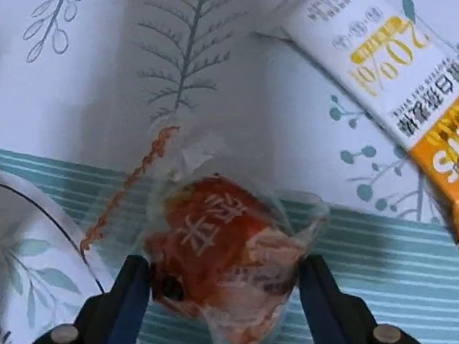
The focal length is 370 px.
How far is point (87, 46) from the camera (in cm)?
16.4
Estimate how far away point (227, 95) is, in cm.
14.7
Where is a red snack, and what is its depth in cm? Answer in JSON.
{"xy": [224, 259], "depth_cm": 10.4}
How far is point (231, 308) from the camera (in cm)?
10.3
